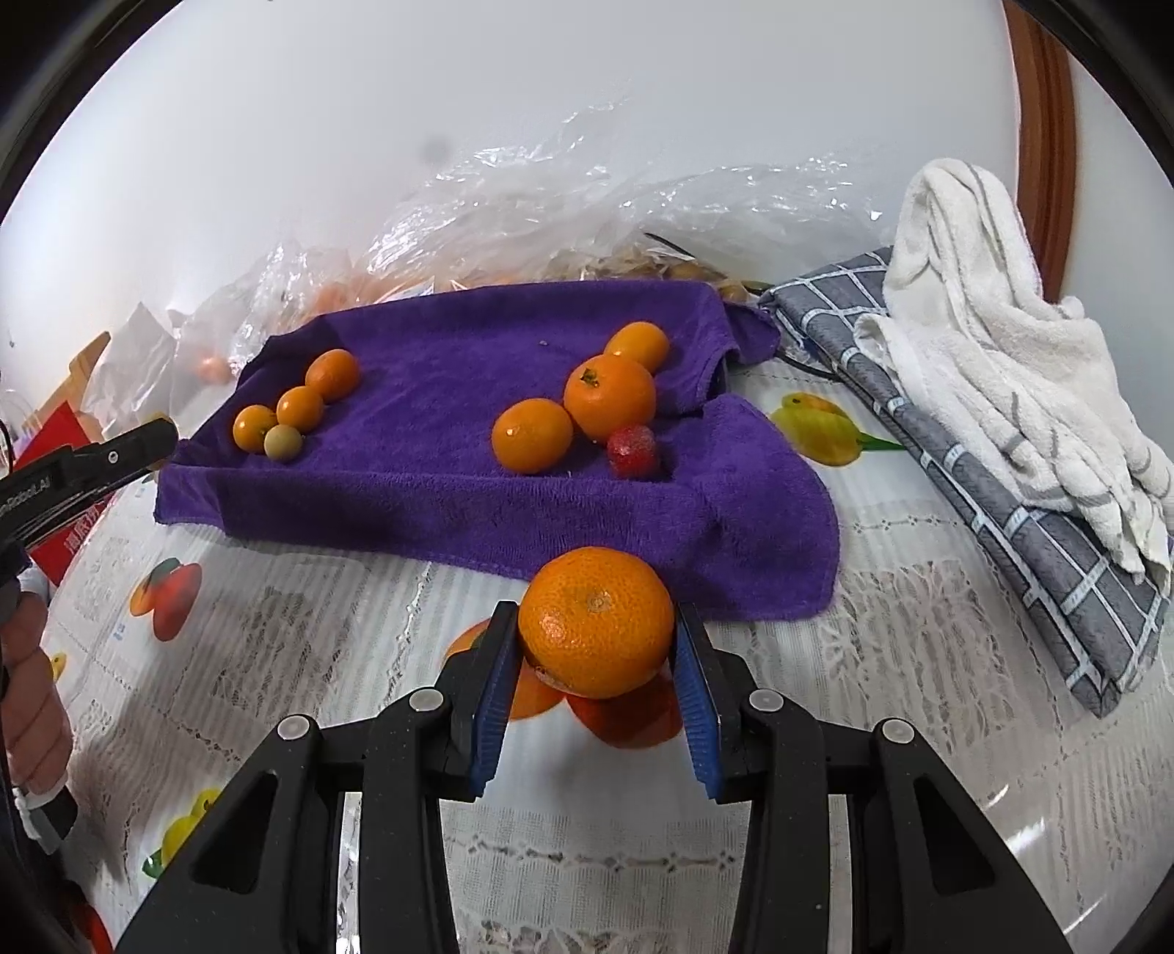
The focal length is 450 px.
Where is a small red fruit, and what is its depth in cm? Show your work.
Pixel: (633, 455)
Opposite edges: (608, 458), (657, 448)
Span in pixels = √((657 - 608)² + (458 - 448)²) = 50 px
Physical span ≈ 2.0 cm
Distance from the camera = focal length × physical span / span in pixels = 450 × 2.0 / 50 = 18.0 cm
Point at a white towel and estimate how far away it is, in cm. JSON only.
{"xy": [955, 369], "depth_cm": 16.2}
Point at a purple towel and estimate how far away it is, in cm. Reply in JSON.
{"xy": [475, 511], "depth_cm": 15.5}
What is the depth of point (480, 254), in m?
0.325
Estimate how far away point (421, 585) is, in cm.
16.6
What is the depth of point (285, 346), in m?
0.277
